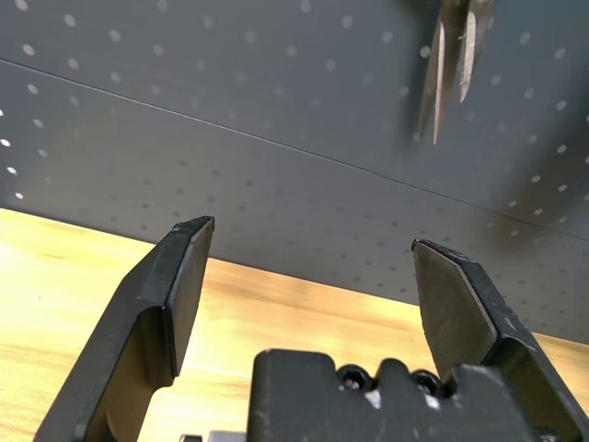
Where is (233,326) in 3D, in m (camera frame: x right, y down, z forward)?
(-0.044, 0.079, 0.276)

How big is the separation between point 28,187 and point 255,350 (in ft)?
0.656

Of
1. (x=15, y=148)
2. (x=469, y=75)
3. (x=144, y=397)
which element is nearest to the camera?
(x=144, y=397)

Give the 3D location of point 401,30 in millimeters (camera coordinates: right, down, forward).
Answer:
(59, -102, 192)

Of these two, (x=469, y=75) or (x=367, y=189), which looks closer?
(x=469, y=75)

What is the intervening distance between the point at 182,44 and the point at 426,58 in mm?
134

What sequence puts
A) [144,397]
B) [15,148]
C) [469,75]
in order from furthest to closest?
1. [15,148]
2. [469,75]
3. [144,397]

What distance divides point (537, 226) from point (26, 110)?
1.211 feet

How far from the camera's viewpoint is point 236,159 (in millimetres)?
244

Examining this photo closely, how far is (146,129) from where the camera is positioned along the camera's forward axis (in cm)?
23.1

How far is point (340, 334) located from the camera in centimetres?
29.1

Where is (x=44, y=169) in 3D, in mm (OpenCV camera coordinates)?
(-170, -36, 250)

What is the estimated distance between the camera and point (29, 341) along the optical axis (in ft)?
0.775

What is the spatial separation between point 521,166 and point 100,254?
0.324m

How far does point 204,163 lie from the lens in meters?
0.247

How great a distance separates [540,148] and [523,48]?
0.073 meters

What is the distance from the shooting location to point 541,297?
0.342 meters

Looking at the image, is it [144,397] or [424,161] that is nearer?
[144,397]

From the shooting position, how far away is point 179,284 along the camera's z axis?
0.089 m

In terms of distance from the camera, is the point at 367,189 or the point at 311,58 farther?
the point at 367,189

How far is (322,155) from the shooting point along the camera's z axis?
0.795ft

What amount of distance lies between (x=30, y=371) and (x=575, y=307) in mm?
455

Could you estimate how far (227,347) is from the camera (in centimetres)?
26.3
